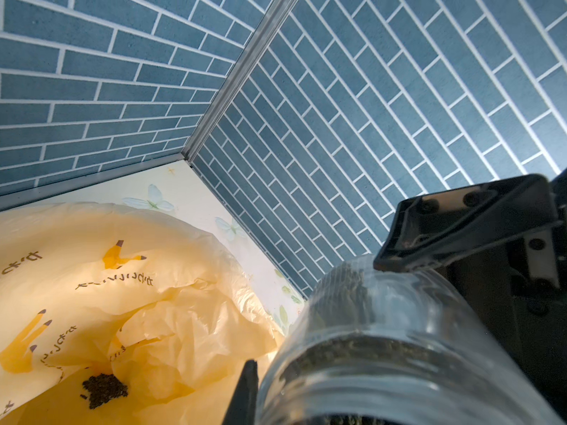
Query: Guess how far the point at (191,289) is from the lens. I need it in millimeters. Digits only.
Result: 235
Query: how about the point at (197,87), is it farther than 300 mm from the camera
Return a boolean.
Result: True
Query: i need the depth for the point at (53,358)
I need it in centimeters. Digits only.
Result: 24.3
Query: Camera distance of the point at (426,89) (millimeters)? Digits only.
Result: 573
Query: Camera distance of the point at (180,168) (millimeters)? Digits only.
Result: 712
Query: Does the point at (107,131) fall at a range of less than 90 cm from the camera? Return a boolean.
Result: True
